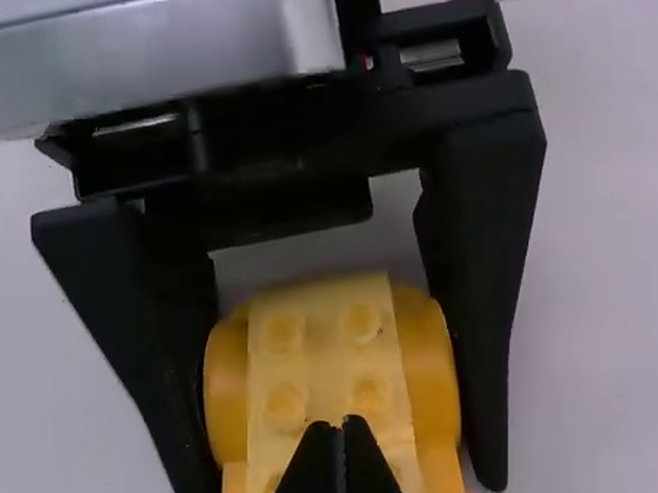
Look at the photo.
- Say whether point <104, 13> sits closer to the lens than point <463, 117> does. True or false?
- True
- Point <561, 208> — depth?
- 173 mm
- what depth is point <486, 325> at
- 110 mm
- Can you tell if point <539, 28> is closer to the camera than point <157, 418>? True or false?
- False
